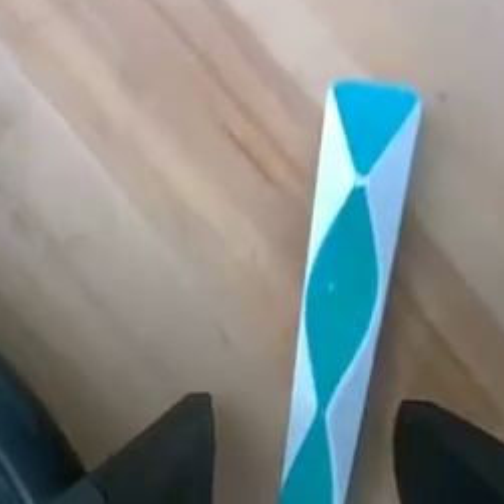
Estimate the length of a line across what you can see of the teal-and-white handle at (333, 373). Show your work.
Real span ~ 1.2 cm
Opposite edges: (293, 368), (371, 379)
Span in pixels = sqrt((371 - 293)**2 + (379 - 368)**2) = 79 px
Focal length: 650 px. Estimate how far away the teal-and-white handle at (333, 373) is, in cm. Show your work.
Depth = focal length * real span / span in pixels = 650 * 1.2 / 79 = 9.9 cm
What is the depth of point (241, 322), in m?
0.101
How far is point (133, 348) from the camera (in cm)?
10.4
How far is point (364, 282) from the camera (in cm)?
9.7
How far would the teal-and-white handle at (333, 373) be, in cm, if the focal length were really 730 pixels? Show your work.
Depth = focal length * real span / span in pixels = 730 * 1.2 / 79 = 11.1 cm
